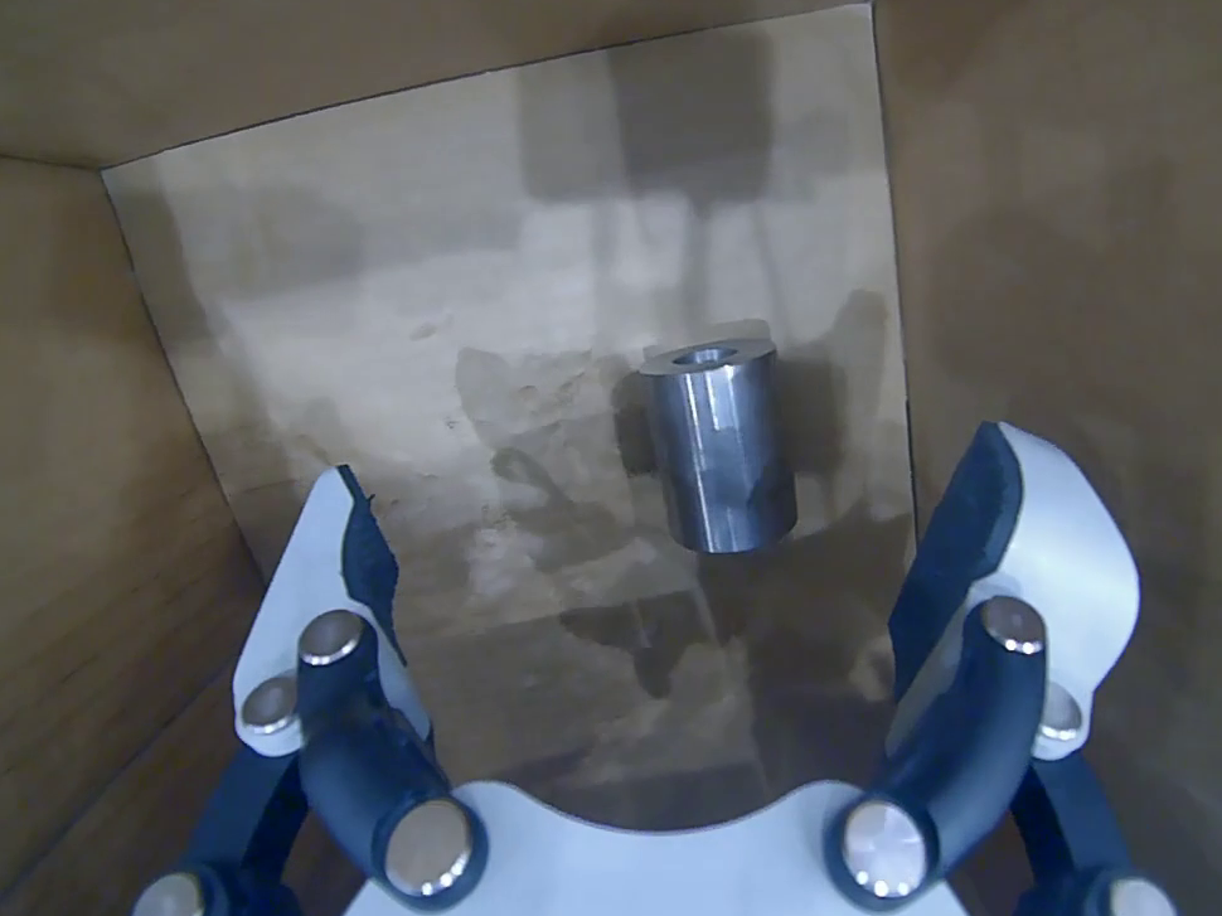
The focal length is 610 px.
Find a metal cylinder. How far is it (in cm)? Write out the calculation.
Position in the image: (714, 449)
Opposite edges: (704, 342), (741, 552)
Size in the image = sqrt((741 - 704)^2 + (552 - 342)^2) = 213 px
Physical size ≈ 5.9 cm
Depth = focal length * physical size / size in the image = 610 * 5.9 / 213 = 16.9 cm
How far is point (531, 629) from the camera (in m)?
0.206
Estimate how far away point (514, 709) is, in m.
0.213
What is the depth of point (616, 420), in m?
0.191
